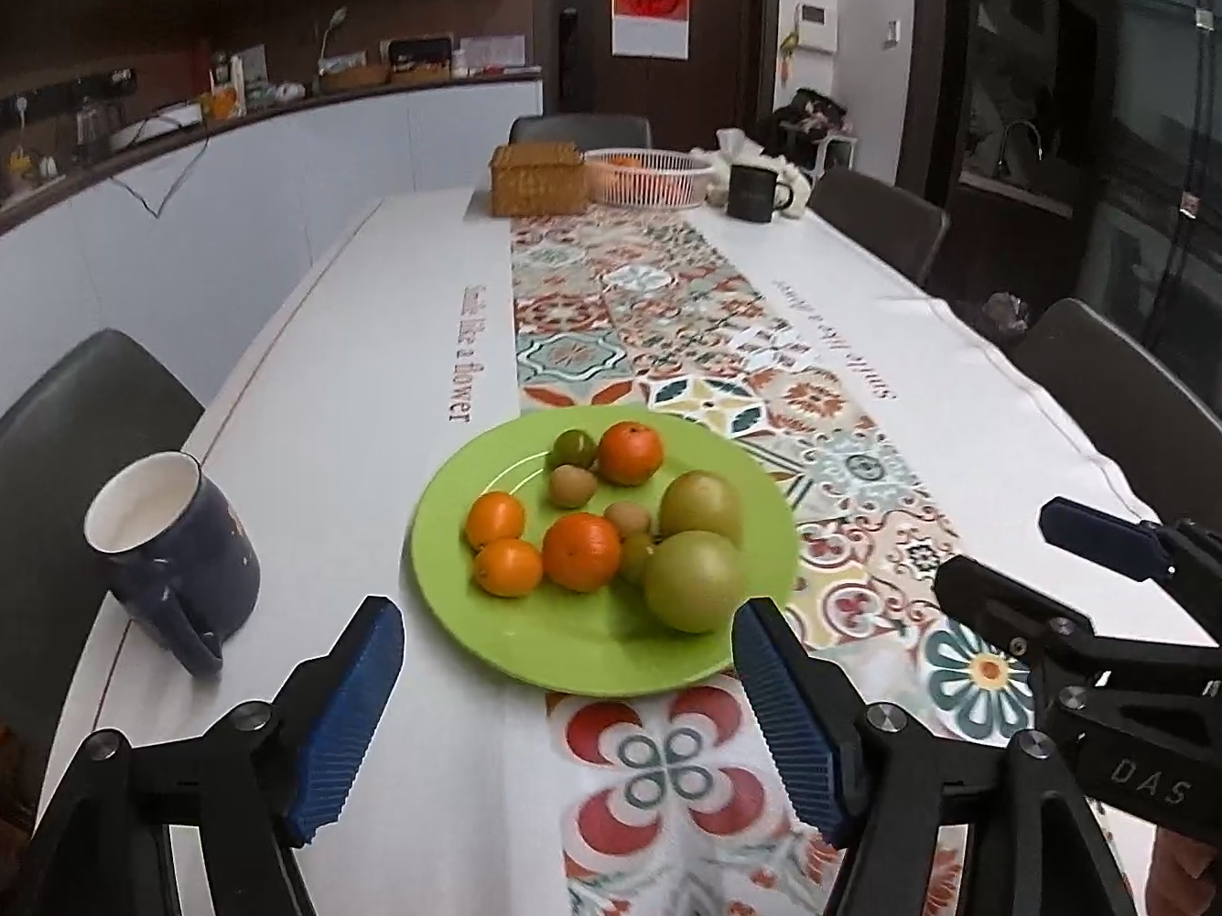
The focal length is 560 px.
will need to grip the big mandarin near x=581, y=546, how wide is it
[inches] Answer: 1.6 in.
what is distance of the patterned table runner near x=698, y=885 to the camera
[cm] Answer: 17.6 cm.
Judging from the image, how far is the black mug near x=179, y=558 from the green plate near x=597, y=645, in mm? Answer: 209 mm.
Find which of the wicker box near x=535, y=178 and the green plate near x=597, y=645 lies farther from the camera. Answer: The wicker box.
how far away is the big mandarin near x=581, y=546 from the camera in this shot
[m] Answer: 0.276 m.
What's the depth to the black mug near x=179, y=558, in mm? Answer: 222 mm.
